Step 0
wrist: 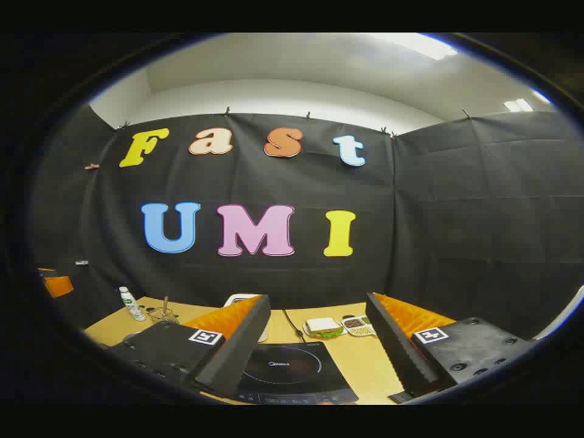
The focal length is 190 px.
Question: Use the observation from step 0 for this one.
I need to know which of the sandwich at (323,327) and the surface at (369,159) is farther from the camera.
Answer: The surface at (369,159).

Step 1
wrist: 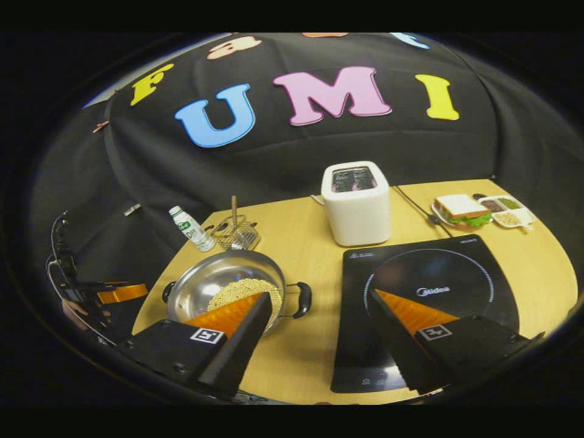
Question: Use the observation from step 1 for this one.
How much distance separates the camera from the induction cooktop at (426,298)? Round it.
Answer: 0.18 m.

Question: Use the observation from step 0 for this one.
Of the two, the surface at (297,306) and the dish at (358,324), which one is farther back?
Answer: The surface at (297,306).

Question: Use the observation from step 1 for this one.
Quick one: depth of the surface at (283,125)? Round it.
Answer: 0.53 m.

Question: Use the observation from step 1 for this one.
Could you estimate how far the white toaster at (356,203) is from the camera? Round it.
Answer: 0.30 m.

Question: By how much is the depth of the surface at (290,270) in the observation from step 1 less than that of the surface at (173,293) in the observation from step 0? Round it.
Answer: 0.31 m.

